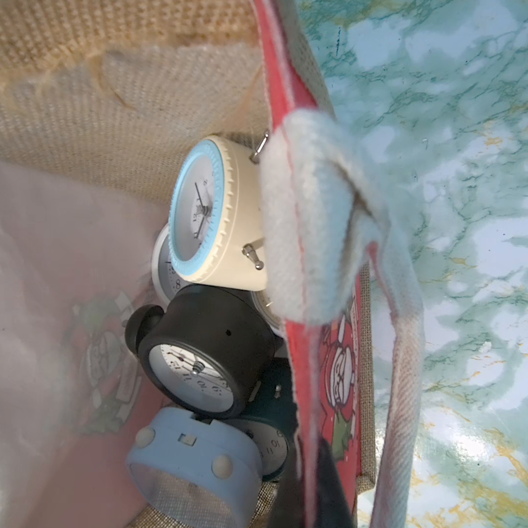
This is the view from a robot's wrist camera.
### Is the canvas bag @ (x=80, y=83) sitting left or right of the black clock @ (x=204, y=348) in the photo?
left

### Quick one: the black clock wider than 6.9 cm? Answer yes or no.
yes

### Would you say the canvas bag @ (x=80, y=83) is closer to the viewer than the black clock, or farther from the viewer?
closer

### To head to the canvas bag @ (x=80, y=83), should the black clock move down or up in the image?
up

